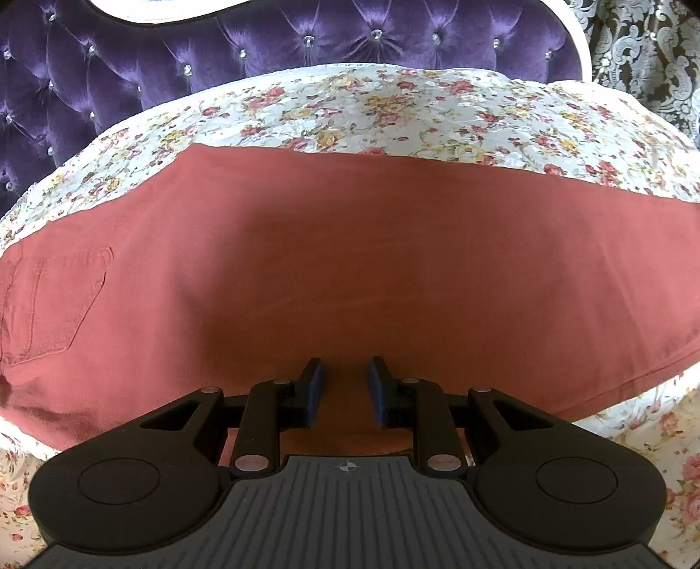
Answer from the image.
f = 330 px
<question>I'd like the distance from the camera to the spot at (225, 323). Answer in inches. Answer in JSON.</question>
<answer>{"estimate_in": 6.7}</answer>
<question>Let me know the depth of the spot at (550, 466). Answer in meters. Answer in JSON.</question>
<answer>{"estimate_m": 0.053}</answer>
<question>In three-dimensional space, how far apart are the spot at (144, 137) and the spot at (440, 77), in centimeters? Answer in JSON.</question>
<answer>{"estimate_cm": 40.5}</answer>
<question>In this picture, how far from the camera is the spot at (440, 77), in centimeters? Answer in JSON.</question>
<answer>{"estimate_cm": 35.8}</answer>
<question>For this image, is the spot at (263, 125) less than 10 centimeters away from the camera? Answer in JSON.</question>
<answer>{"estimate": false}</answer>
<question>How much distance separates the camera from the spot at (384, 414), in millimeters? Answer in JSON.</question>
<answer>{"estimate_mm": 95}</answer>
